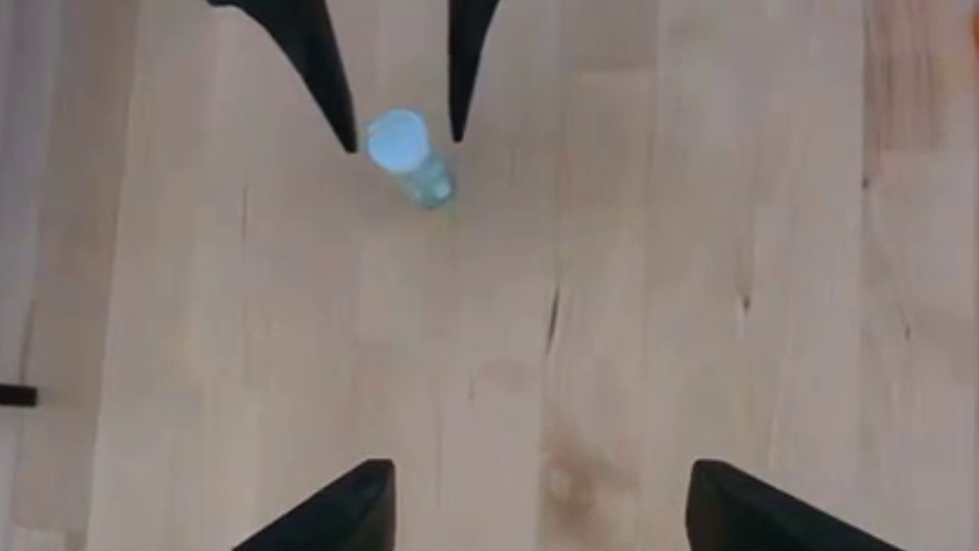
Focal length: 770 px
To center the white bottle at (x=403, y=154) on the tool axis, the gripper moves forty millimetres left and thirty-two millimetres up.
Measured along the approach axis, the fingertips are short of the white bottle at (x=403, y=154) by two hundred thirty-eight millimetres.
